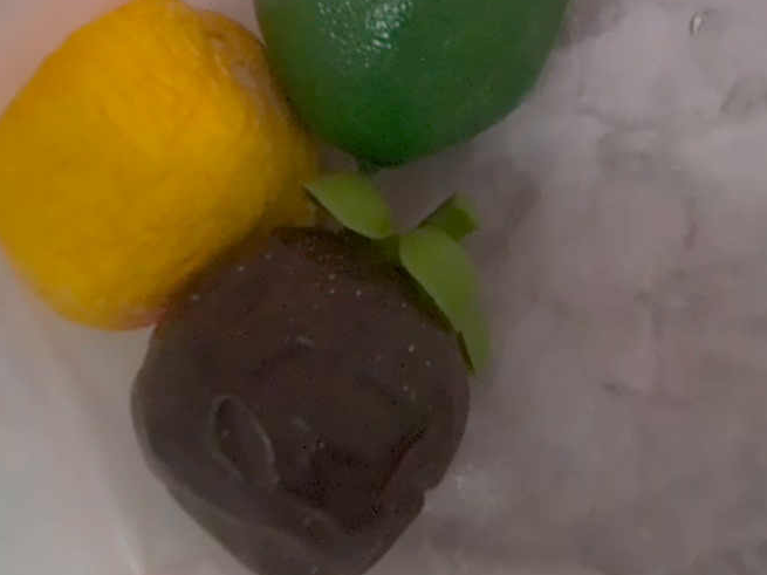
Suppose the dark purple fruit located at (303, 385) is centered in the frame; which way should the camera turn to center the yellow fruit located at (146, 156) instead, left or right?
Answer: Left
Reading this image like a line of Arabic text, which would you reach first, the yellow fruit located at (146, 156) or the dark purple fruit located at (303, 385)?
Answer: The dark purple fruit
